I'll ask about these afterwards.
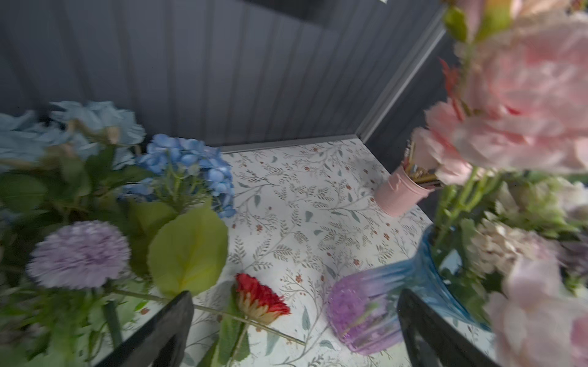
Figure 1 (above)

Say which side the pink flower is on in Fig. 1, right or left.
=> right
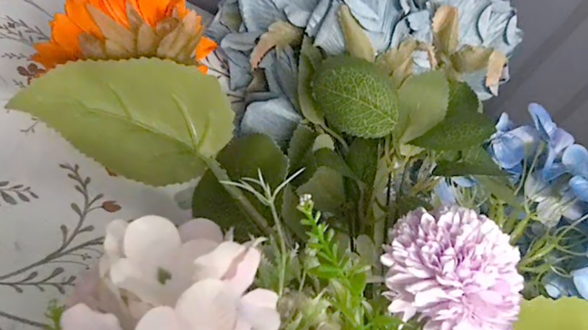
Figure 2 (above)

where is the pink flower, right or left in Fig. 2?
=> right
